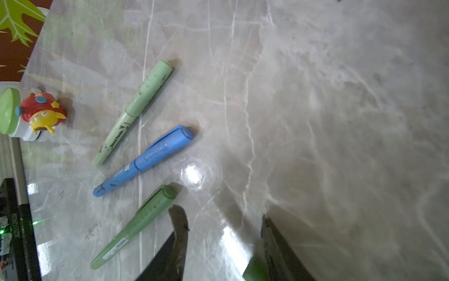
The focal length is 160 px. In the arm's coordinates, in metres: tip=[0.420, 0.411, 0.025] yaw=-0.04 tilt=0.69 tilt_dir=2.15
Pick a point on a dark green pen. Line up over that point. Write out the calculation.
Dark green pen: at (162, 197)
Going straight down, the gripper lands at: (232, 220)
Error right in the picture ≈ -0.053 m
Error up in the picture ≈ 0.012 m
Picture right, in the arm's axes = (cos(yaw), sin(yaw)) = (cos(-0.04), sin(-0.04)) = (0.999, -0.040)
Picture up, in the arm's axes = (-sin(yaw), cos(yaw)) = (0.040, 0.999)
Move = error right * picture right + error up * picture up = -0.053 * (0.999, -0.040) + 0.012 * (0.040, 0.999) = (-0.052, 0.014) m
Target = tip + move = (0.420, 0.411) + (-0.052, 0.014) = (0.368, 0.425) m
Length of the move = sqrt((-0.052)^2 + 0.014^2) = 0.054 m
Lined up already (within 0.02 m)? 0.054 >= 0.02, so no
